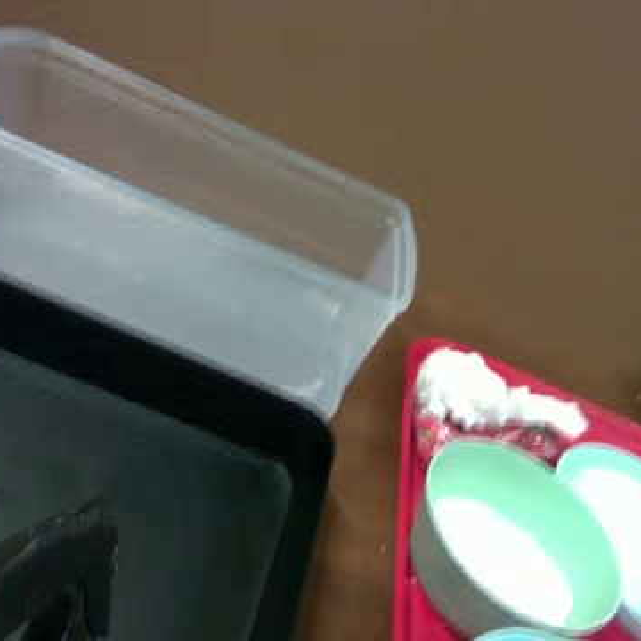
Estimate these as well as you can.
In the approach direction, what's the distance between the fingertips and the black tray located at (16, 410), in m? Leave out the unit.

0.160

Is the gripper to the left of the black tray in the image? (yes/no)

no

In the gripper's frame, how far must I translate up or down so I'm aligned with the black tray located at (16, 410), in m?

down: 0.089

